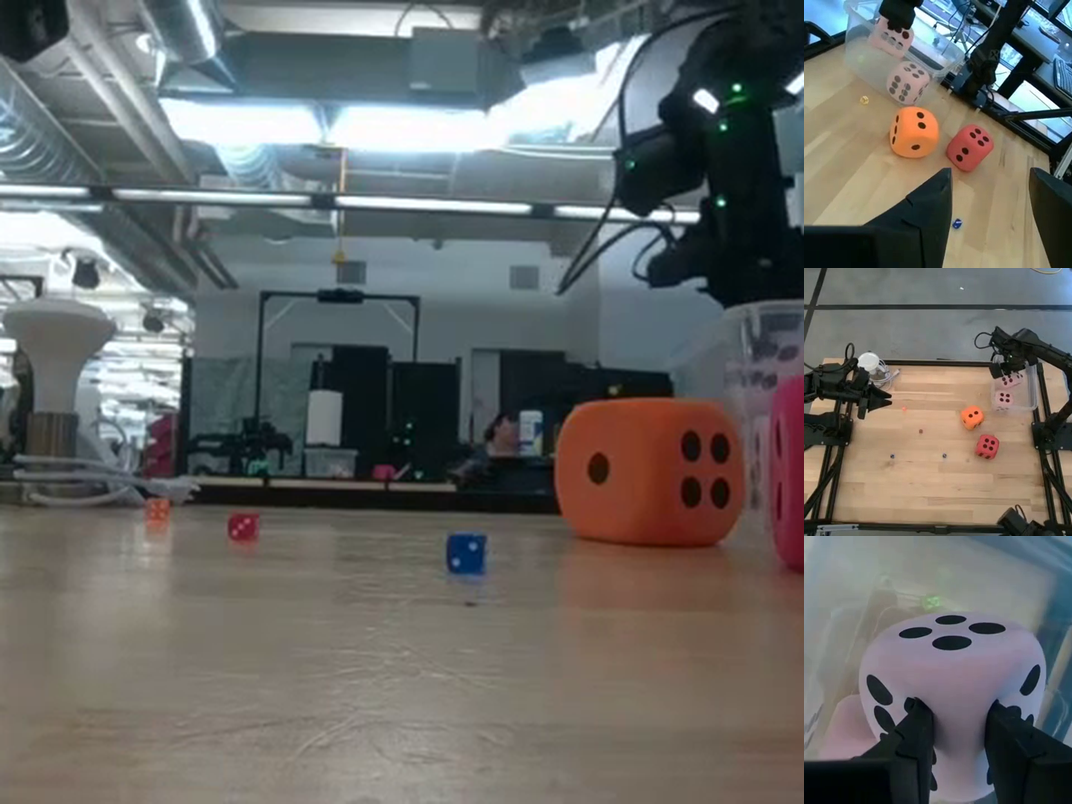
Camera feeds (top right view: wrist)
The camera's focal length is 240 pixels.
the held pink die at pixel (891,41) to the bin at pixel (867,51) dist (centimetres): 7.6
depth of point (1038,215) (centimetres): 8.9
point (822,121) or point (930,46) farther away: point (930,46)
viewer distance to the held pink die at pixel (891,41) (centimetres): 51.4
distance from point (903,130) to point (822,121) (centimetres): 15.4
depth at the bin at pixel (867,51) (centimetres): 55.9
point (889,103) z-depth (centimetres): 59.4
